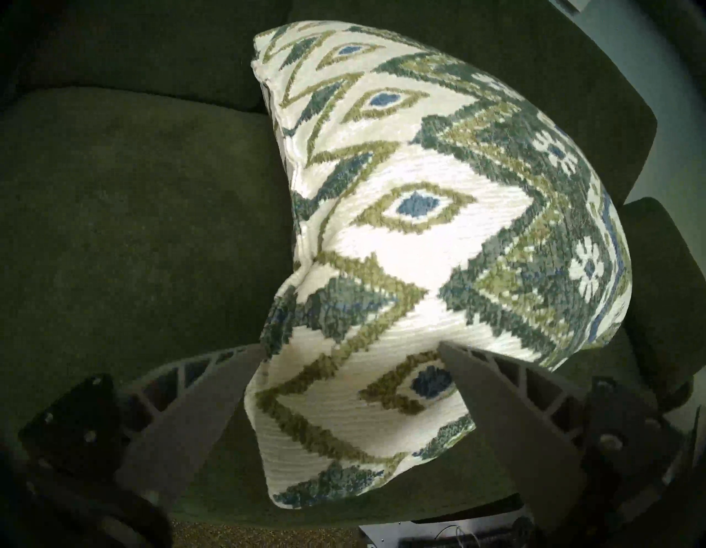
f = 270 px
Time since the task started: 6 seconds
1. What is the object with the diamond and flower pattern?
A throw pillow
2. Which is closer to where the photo was taken from, the throw pillow at <420, 238> or point <299, 74>?
throw pillow at <420, 238>
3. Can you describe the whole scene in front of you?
A patterned pillow in cream, green and blue rests on a dark green sofa. My two gripper fingers are on either side of its near end. A bit of carpet and a few items on the floor show at the bottom of the view.
4. Is point <154, 93> less than 90 centimeters from the camera? (Y/N)
Y
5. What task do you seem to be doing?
I seem to be grasping or handling a pillow on a sofa.
6. Of point <275, 61> and point <311, 407>, which one is farther from the camera?
point <275, 61>
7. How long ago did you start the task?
I started the task 6 seconds ago.
